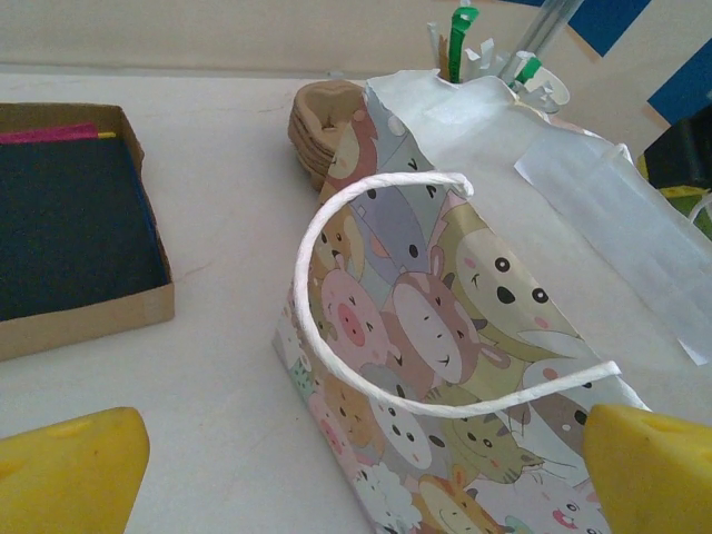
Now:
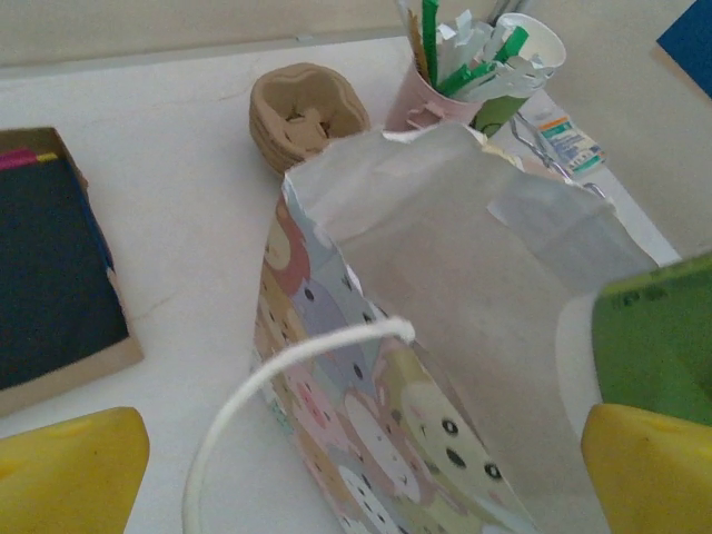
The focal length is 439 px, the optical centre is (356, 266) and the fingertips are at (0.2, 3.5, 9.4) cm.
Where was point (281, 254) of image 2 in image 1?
[349, 162]
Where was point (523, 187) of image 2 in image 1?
[547, 141]
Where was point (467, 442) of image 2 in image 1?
[518, 274]
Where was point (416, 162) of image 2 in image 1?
[460, 113]
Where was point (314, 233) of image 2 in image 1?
[388, 124]
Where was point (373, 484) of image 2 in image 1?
[407, 391]
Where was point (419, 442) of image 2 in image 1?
[470, 297]
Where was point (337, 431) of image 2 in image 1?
[378, 338]
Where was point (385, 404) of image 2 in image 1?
[438, 272]
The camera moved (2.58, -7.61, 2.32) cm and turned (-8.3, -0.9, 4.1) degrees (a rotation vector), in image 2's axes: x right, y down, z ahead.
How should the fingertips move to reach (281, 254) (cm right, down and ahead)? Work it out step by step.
Same point in image 1: (349, 162)
Lens distortion: small
With the camera's turn undone = (349, 162) rotated by (8.3, 0.9, -4.1) degrees = (346, 93)
Disparity in y = 93 - 254 = -161 px
Pixels from centre = 93 - 266 = -173 px
Depth = (focal length · move down - pixels from centre · move ahead) / disparity = (439 · (-7.61) - (-173) · 2.32) / (-161) = (-3340.79 - (-401.36)) / (-161) = -2939.43 / (-161) = 18.3 cm
Right of the camera = (x - centre x) · depth / focal length = (281 - 356) · 18.3 / 439 = -3.1 cm
Down from the camera = (y - centre y) · depth / focal length = (254 - 266) · 18.3 / 439 = -0.5 cm
Offset = (right, down, depth) - fingertips = (-3.1, -0.5, 18.3) - (0.2, 3.5, 9.4) = (-3.3, -4.0, 8.9) cm
Between the fingers? no
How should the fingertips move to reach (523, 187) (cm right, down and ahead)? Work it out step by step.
Same point in image 1: (547, 141)
Lens distortion: small
With the camera's turn undone = (547, 141) rotated by (8.3, 0.9, -4.1) degrees = (554, 53)
Disparity in y = 53 - 187 = -134 px
Pixels from centre = 53 - 266 = -213 px
Depth = (focal length · move down - pixels from centre · move ahead) / disparity = (439 · (-7.61) - (-213) · 2.32) / (-134) = (-3340.79 - (-494.16)) / (-134) = -2846.63 / (-134) = 21.2 cm
Right of the camera = (x - centre x) · depth / focal length = (523 - 356) · 21.2 / 439 = 8.1 cm
Down from the camera = (y - centre y) · depth / focal length = (187 - 266) · 21.2 / 439 = -3.8 cm
Offset = (right, down, depth) - fingertips = (8.1, -3.8, 21.2) - (0.2, 3.5, 9.4) = (7.9, -7.3, 11.8) cm
Between the fingers? no
